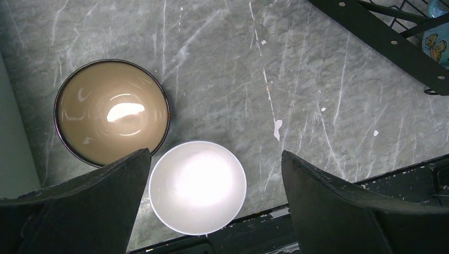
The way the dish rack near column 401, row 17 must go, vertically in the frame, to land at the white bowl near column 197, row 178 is down.
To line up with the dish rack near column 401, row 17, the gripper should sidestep right.
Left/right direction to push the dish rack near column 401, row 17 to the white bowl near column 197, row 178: left.
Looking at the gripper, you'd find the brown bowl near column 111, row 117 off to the left in this shot.
